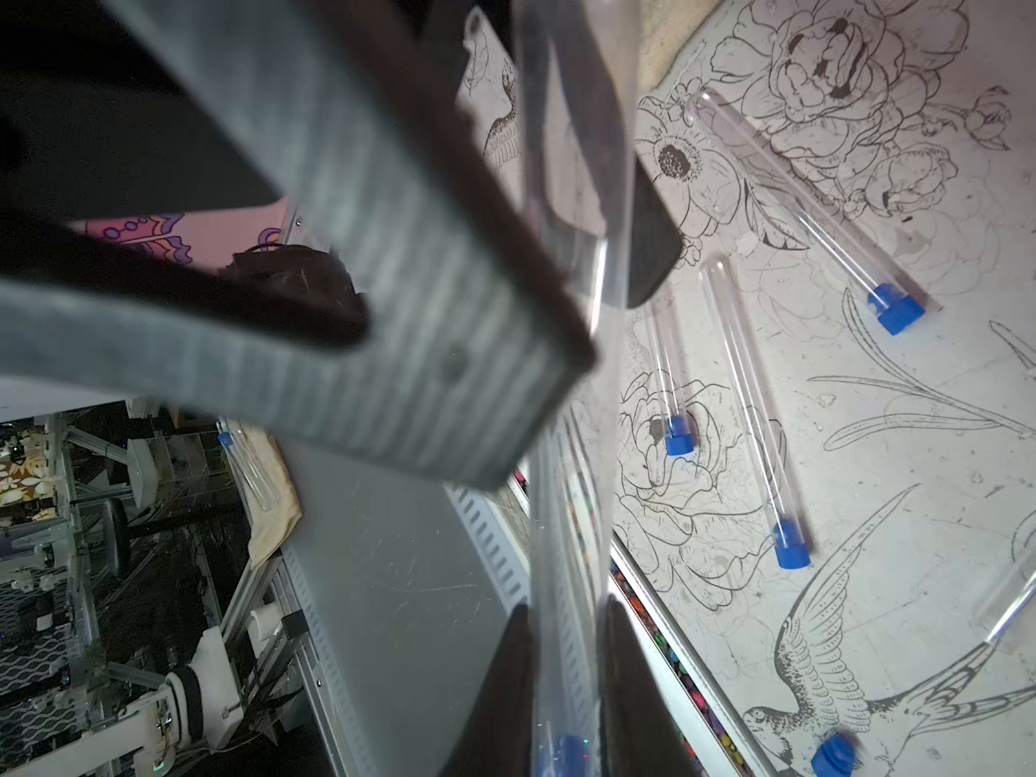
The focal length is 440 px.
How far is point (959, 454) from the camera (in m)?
0.193
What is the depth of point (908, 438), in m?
0.204
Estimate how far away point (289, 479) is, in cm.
60.5
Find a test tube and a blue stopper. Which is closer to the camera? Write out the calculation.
Test tube: pixel (717, 279), depth ≈ 24.9 cm
Blue stopper: pixel (898, 309), depth ≈ 19.2 cm
Comparison: 19.2 < 24.9
Closer to the camera: blue stopper
